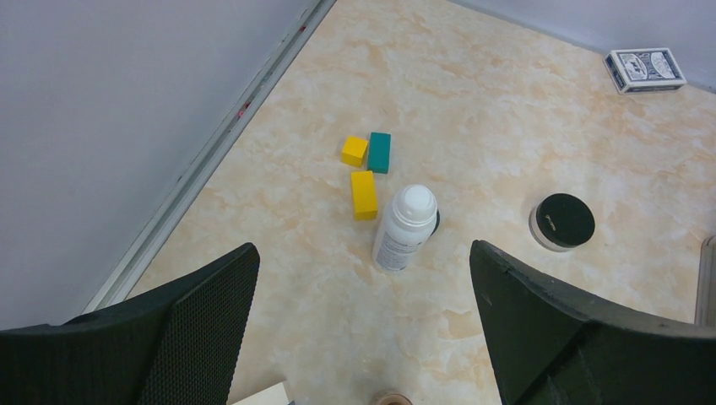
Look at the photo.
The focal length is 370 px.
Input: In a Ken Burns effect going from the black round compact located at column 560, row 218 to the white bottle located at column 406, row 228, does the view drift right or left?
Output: left
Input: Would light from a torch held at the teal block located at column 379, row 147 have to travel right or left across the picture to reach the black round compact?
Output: right
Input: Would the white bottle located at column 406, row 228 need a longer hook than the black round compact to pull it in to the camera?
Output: no
